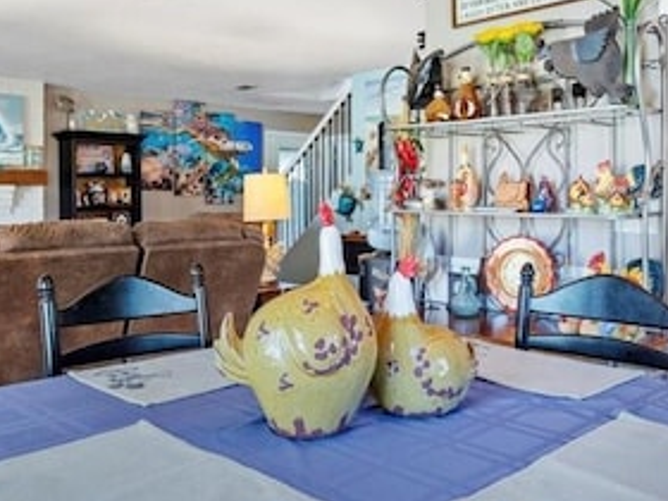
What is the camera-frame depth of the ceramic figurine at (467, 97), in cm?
276.8
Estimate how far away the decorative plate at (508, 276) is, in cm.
267.6
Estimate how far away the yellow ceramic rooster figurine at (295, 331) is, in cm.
102.3
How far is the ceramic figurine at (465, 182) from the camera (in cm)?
282.4
